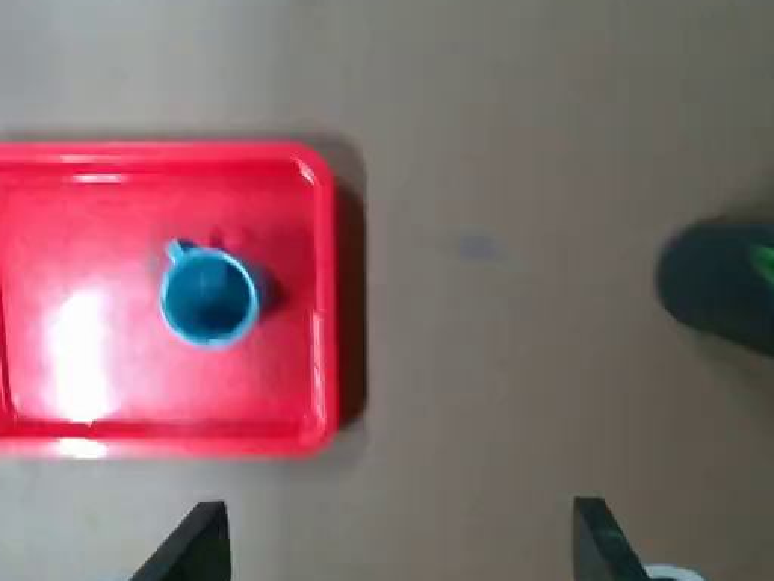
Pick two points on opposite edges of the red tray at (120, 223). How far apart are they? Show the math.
Actual size ≈ 26.4 cm
Opposite edges: (156, 143), (159, 454)
Apparent size = √((159 − 156)² + (454 − 143)²) = 311 px
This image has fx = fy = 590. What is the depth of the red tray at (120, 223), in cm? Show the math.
Distance from the camera = focal length × actual size ÷ apparent size = 590 × 26.4 ÷ 311 = 50.1 cm
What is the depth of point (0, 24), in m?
0.49
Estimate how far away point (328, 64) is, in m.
0.50
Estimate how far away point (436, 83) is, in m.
0.50
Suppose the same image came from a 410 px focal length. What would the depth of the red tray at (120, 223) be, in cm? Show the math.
Distance from the camera = focal length × actual size ÷ apparent size = 410 × 26.4 ÷ 311 = 34.8 cm
